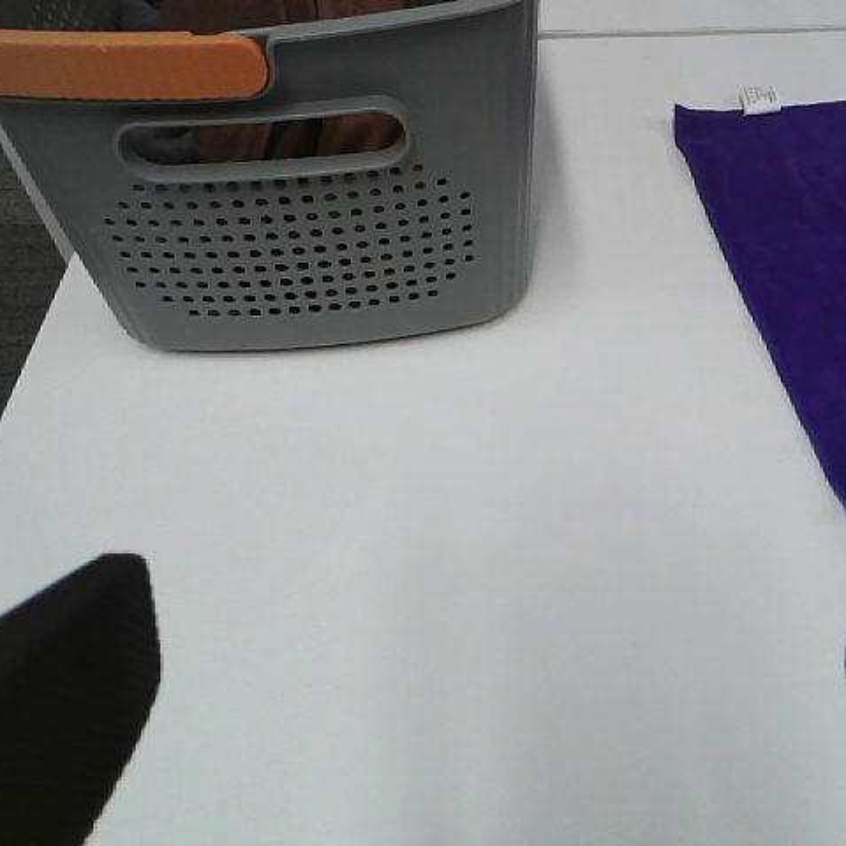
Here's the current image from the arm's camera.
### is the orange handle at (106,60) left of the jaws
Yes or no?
Yes

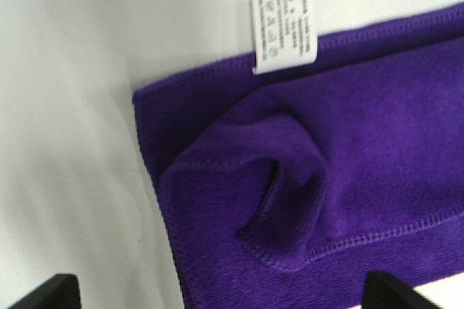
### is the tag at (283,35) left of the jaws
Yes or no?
No

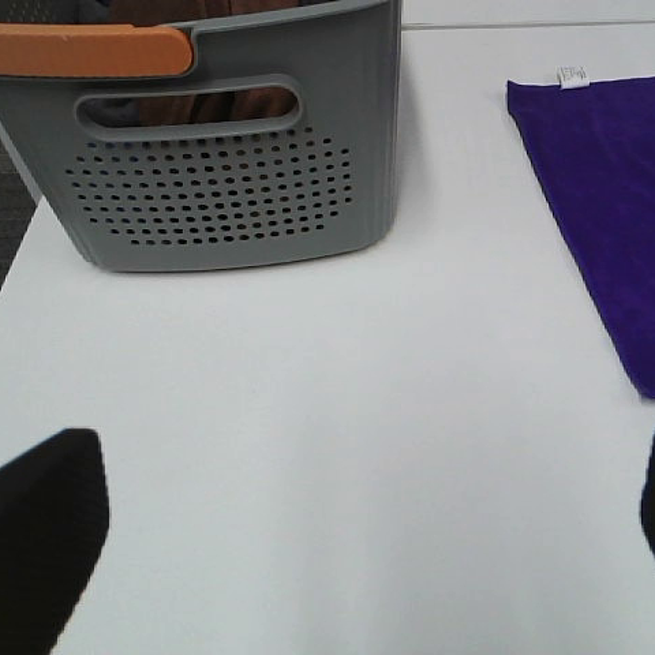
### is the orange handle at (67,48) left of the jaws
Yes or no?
Yes

